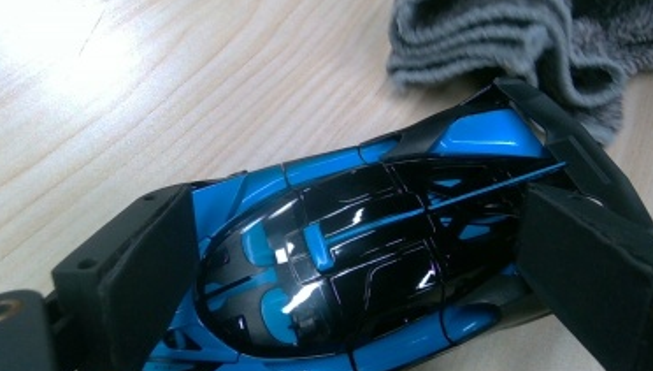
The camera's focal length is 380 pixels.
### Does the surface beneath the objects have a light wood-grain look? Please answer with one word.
Yes

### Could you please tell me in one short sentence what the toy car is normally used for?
It is normally used for play or display.

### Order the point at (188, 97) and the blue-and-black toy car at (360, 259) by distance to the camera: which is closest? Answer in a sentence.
The blue-and-black toy car at (360, 259) is closer to the camera.

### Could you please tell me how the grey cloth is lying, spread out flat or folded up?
Folded up

